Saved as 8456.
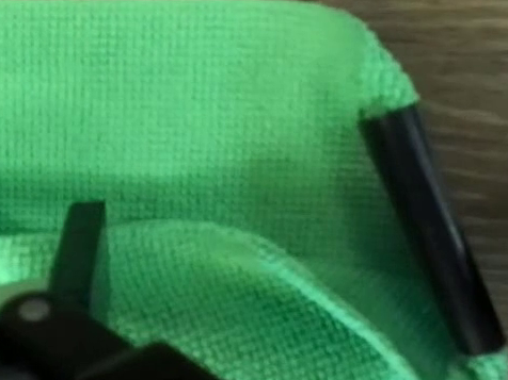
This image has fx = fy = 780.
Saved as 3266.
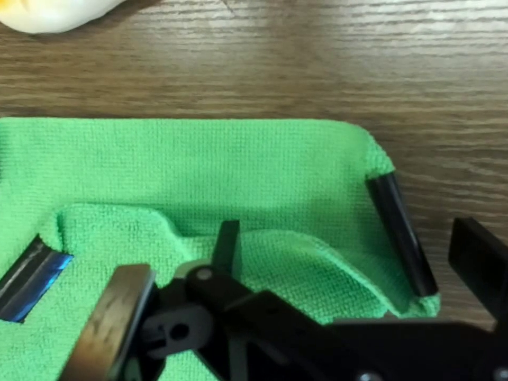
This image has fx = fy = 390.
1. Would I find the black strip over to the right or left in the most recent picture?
right
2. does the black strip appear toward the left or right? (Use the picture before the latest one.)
right
